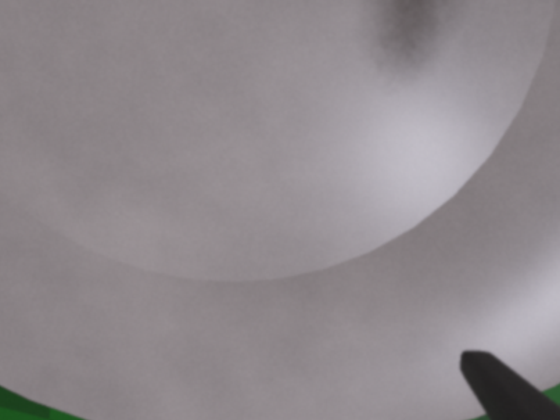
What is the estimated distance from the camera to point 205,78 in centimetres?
15.6

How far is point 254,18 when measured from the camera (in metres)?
0.15

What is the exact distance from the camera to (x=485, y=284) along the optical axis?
175 millimetres

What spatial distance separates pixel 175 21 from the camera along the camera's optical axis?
0.489ft

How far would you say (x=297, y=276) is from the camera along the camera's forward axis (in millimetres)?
186

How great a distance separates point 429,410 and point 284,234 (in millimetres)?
66

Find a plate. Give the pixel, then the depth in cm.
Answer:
(233, 117), 16.1 cm

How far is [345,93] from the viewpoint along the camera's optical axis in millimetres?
156

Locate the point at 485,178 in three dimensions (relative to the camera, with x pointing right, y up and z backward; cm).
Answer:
(5.0, 0.8, -16.5)

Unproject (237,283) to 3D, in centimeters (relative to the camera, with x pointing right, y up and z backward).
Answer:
(-1.2, -2.1, -18.9)

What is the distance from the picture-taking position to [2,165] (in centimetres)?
17.3

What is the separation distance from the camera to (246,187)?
17.2 centimetres
